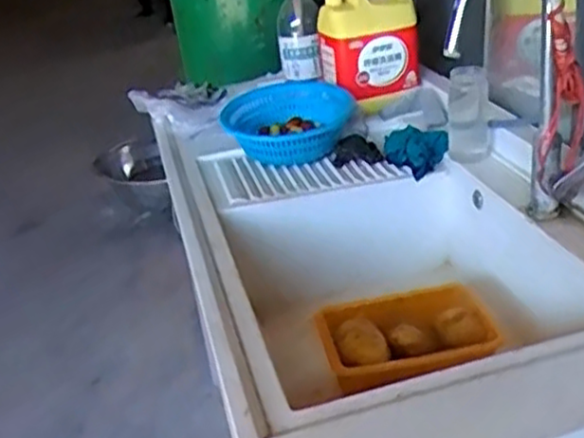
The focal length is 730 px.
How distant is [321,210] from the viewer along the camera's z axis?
4.325 ft

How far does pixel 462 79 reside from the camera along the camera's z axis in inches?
48.14

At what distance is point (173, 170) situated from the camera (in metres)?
1.429

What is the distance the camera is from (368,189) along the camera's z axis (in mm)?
1311

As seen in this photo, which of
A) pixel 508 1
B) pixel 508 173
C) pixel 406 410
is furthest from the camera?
pixel 508 1

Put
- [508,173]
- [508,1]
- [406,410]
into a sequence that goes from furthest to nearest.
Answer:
[508,1], [508,173], [406,410]

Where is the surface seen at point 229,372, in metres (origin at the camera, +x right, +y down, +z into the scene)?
(-0.069, 0.171, 0.822)

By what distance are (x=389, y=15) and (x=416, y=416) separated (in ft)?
3.142

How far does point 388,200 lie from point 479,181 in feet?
0.566

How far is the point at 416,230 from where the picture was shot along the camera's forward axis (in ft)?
4.478

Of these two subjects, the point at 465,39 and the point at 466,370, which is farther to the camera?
the point at 465,39

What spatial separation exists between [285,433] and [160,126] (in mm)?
984

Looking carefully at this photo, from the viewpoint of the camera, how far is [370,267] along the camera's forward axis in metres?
1.387

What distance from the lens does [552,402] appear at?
78.1 centimetres

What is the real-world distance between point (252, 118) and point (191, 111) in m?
0.235

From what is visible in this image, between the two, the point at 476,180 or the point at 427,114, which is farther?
the point at 427,114

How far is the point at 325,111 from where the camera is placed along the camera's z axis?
58.42 inches

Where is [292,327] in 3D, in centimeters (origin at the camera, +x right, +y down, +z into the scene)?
(0.1, 19.9, 134.9)

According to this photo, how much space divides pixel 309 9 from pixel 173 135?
408mm

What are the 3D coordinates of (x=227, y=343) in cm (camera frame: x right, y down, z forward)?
(-7.6, 14.7, 86.8)

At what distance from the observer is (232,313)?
91.5 centimetres

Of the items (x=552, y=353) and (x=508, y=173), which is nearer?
(x=552, y=353)

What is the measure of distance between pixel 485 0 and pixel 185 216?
714mm
